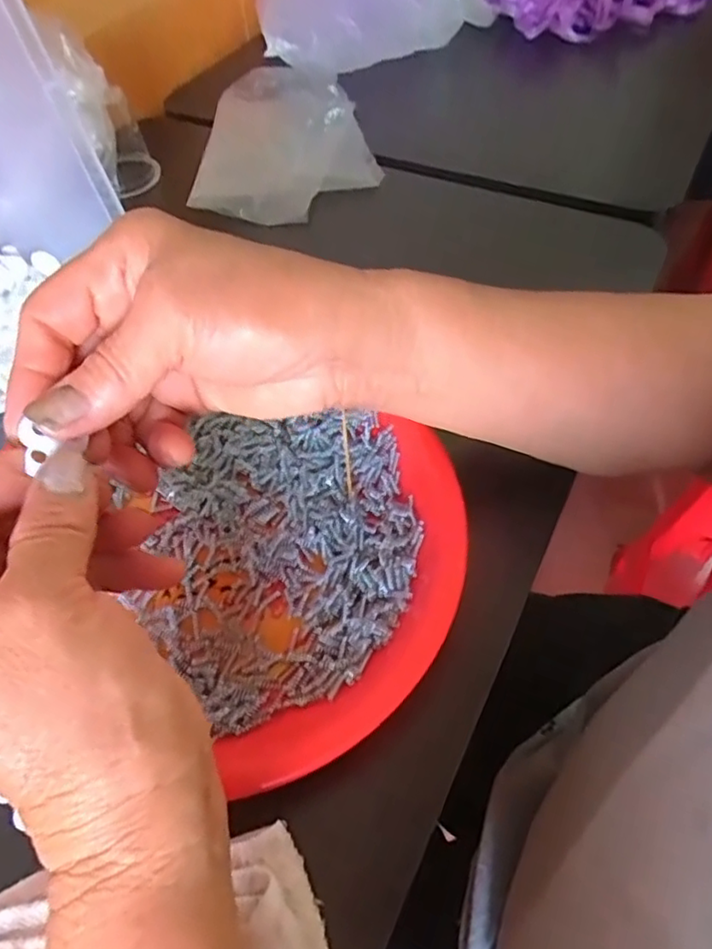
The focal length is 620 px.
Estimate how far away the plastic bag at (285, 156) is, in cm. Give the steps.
Edges: (196, 174), (383, 174)
Physical size: about 16.0 cm
Apparent size = 383 - 196 = 187 px
Distance from the camera = focal length * physical size / apparent size = 620 * 16.0 / 187 = 53.0 cm
